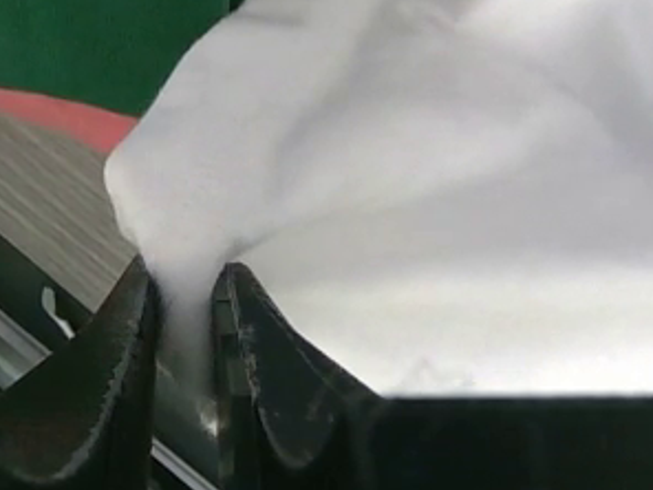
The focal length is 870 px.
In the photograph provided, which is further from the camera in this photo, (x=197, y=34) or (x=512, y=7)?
(x=512, y=7)

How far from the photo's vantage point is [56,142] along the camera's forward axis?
25.4 cm

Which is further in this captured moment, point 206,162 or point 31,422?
point 206,162

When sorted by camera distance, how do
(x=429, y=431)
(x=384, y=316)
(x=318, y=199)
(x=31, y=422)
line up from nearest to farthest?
(x=429, y=431), (x=31, y=422), (x=318, y=199), (x=384, y=316)

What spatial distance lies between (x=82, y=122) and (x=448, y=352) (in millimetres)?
111

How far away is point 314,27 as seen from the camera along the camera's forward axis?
186 mm

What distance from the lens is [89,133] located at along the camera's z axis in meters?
0.223

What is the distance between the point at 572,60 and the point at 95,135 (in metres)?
0.122

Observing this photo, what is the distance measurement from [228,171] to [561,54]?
0.097m

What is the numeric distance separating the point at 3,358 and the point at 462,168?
0.578 ft

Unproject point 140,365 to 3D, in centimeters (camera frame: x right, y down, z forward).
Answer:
(-2.3, 1.4, 10.4)

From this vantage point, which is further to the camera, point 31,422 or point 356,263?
point 356,263

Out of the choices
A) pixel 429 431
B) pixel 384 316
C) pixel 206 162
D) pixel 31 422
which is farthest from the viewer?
pixel 384 316

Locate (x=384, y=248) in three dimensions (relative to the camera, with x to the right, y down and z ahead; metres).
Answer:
(0.013, 0.001, 0.212)

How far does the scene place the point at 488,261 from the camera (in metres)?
0.222

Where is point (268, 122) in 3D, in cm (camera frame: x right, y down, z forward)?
(-1.2, -2.5, 17.7)

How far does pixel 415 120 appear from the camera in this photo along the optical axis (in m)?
0.206

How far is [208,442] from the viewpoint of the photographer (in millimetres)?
297

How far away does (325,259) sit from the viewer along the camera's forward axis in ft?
0.677

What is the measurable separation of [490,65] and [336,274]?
2.50 inches

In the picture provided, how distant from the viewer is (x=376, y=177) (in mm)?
203

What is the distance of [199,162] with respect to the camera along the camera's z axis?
0.162m

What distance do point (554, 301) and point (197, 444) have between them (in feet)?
0.438
